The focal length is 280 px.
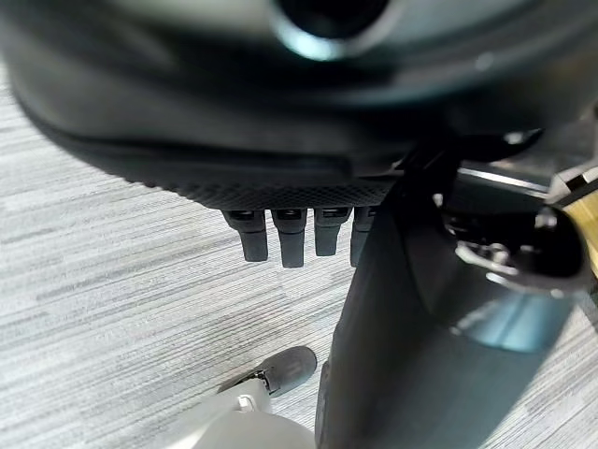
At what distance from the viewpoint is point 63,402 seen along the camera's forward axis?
45.4 centimetres

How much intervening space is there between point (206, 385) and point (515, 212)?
1.834 feet

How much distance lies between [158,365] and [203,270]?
17.4cm

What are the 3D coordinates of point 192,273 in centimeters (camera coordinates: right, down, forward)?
(-22.6, 6.9, 54.3)

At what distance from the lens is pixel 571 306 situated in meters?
0.049

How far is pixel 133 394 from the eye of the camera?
18.70 inches

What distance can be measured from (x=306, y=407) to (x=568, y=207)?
28.30 inches

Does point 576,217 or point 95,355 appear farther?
point 576,217

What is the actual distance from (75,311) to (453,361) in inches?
24.29

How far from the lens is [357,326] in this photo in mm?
75

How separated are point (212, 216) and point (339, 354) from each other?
54.6cm

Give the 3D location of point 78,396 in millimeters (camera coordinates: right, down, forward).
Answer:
(-375, 256, 460)

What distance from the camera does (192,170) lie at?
0.065m

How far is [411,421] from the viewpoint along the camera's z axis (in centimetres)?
6.6

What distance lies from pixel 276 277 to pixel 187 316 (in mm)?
176

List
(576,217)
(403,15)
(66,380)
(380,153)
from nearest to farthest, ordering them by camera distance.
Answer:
(403,15) → (380,153) → (66,380) → (576,217)

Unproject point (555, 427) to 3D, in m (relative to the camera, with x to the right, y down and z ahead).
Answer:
(0.545, 0.421, 0.622)

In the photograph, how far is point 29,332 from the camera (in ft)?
1.533

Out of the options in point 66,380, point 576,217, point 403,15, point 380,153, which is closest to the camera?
point 403,15

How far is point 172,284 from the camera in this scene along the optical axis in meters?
0.530

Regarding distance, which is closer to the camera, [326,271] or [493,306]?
[493,306]

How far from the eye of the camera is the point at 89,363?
0.474 meters
